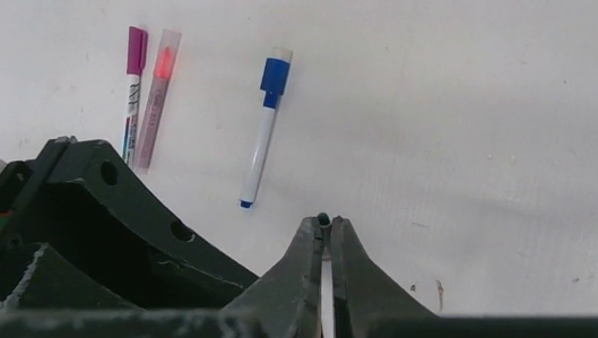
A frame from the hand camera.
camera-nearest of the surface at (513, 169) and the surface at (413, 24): surface at (513, 169)
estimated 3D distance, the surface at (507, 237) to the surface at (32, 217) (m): 0.218
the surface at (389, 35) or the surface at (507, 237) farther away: surface at (389, 35)
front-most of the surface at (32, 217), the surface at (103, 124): surface at (32, 217)
